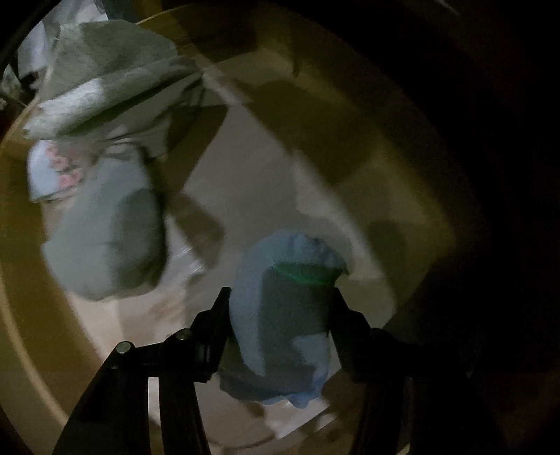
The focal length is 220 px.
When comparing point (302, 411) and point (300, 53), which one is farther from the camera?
point (300, 53)

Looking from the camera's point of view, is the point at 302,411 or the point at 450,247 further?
the point at 450,247

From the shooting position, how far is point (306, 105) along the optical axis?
0.576 feet

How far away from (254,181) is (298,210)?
0.039 metres

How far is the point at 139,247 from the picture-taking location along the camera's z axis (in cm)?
11.2

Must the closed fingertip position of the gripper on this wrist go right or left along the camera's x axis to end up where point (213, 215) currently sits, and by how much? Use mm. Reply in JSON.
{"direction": "left", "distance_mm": 49}

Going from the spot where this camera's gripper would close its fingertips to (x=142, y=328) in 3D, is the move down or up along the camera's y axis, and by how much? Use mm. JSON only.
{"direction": "down", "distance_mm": 32}

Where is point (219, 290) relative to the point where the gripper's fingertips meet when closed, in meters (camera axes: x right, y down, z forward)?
(-0.043, 0.000, 0.013)

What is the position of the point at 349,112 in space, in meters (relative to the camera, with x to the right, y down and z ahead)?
(0.069, -0.124, 0.182)

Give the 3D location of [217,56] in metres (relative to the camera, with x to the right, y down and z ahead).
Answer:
(-0.070, -0.201, 0.169)

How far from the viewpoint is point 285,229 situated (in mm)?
155

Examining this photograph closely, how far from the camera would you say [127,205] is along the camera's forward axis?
111mm

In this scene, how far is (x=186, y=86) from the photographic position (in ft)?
0.396

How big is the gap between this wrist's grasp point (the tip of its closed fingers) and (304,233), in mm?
51

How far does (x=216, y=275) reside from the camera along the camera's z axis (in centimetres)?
14.3

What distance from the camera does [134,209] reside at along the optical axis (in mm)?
114

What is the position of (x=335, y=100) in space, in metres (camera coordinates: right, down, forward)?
(0.056, -0.138, 0.182)

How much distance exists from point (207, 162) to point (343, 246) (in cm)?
12.3

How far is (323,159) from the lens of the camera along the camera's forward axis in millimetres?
170

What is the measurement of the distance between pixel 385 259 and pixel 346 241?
0.041 metres

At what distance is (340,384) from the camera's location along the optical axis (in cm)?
14.3

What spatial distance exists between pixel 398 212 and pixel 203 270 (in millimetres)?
170

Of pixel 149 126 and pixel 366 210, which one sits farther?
pixel 366 210

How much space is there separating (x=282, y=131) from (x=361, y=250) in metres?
0.118

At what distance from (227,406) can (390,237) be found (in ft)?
0.638
